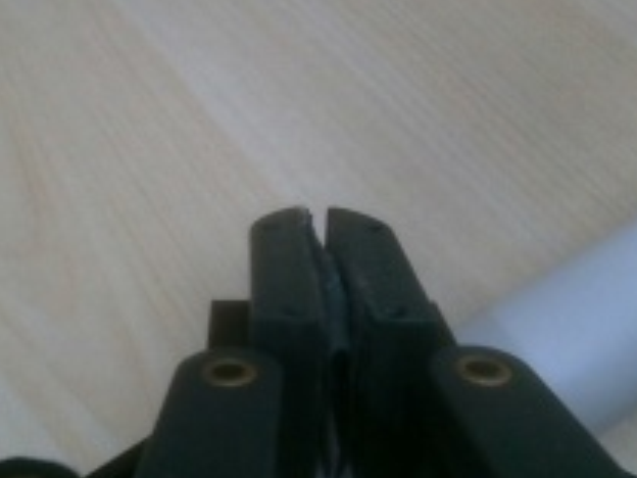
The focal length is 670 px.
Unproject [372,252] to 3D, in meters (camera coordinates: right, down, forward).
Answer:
(0.007, 0.002, 0.090)

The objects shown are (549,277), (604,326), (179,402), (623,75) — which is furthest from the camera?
(623,75)

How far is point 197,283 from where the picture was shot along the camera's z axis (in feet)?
0.415

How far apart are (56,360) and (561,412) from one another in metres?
0.090

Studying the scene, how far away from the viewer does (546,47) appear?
0.148m

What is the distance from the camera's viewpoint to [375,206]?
13.3 cm

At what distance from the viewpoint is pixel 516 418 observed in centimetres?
6.4

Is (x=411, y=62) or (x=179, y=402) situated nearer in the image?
(x=179, y=402)

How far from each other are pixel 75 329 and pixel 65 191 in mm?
30

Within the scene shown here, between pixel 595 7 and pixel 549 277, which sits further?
pixel 595 7

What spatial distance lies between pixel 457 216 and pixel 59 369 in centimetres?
8.1

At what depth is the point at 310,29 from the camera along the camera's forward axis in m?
0.149

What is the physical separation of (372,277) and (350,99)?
0.067 meters

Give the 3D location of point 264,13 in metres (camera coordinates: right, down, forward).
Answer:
(-0.012, -0.052, 0.151)

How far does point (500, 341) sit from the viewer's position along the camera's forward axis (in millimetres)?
95

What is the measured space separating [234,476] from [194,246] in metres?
0.078

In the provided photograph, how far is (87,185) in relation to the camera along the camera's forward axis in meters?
0.134

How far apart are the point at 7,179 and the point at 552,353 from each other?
0.356 feet

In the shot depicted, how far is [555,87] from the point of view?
0.144 metres

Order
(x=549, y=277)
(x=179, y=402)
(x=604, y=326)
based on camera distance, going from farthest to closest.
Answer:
(x=549, y=277) → (x=604, y=326) → (x=179, y=402)

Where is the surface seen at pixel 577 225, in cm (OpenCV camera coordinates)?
(4.9, -0.3, 13.3)

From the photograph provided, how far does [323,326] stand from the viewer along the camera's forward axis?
78 millimetres
